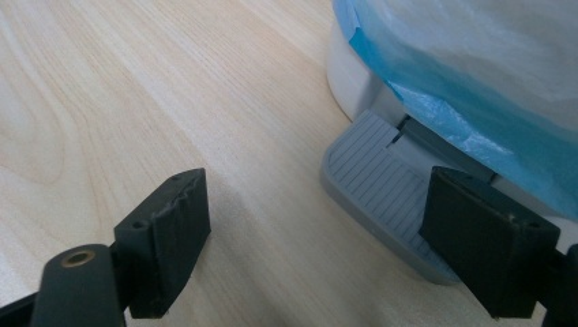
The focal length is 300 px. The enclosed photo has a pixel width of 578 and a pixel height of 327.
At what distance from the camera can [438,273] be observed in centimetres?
8.7

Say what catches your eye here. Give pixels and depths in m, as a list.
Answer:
- grey ribbed foot pedal (381, 184): 0.097 m

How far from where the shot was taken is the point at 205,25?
0.542 feet

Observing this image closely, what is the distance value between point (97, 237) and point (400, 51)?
0.382 ft

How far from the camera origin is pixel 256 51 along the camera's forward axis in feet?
0.525

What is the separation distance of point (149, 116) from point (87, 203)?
43 millimetres

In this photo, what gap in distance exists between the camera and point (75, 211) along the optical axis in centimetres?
10.4

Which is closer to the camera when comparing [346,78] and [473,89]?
[473,89]

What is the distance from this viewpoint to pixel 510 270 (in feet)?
0.207

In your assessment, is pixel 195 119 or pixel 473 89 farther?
pixel 195 119

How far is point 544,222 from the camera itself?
0.206 feet

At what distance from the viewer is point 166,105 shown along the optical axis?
0.435 feet

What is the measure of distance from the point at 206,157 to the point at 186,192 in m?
0.049

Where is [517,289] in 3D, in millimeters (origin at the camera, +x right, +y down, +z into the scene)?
(50, 27, 64)

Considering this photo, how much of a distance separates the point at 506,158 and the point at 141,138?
0.434 feet

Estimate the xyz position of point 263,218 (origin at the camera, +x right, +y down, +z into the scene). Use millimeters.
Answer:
(-9, 21, 112)

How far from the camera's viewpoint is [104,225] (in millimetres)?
103

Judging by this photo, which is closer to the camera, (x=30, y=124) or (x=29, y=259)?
(x=29, y=259)
